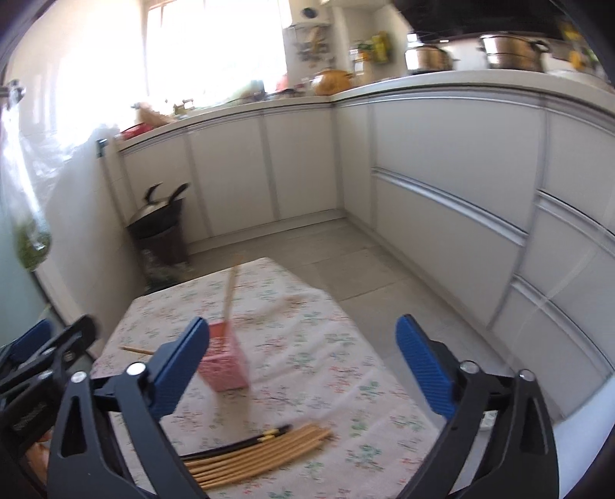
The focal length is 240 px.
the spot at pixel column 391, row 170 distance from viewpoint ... 84.9 cm.
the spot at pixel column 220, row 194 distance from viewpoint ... 120.5 cm.
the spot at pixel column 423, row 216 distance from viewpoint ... 75.4 cm.
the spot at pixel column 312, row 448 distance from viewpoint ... 24.6 cm.
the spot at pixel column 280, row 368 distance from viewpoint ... 37.5 cm.
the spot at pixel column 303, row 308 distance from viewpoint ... 50.4 cm.
